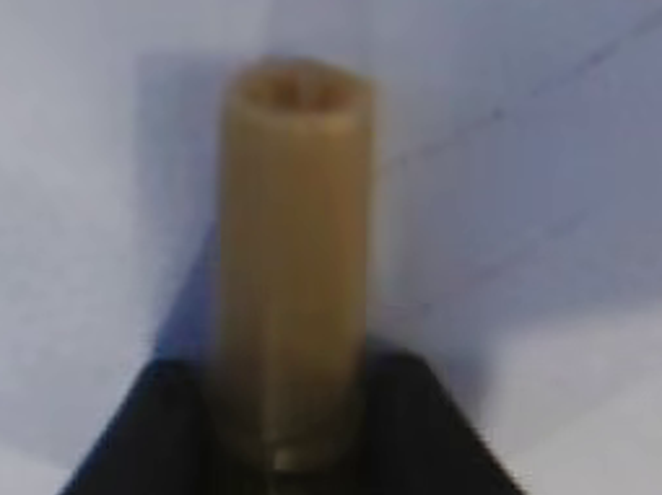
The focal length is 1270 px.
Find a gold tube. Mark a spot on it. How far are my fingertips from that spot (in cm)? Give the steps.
Where the fingertips would meet: pixel (276, 398), depth: about 12.1 cm
Gold tube: pixel (297, 125), depth: about 9.7 cm
Forward = object depth - fingertip depth = 9.7 - 12.1 = -2.4 cm
Right of the fingertips: about 0.2 cm
Down from the fingertips: about -2.6 cm
Total distance = sqrt(forward^2 + right^2 + down^2) = sqrt((-2.4)^2 + 0.2^2 + (-2.6)^2) = 3.5 cm
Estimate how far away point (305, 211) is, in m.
0.10
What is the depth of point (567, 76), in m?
0.10
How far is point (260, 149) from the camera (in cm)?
9.8
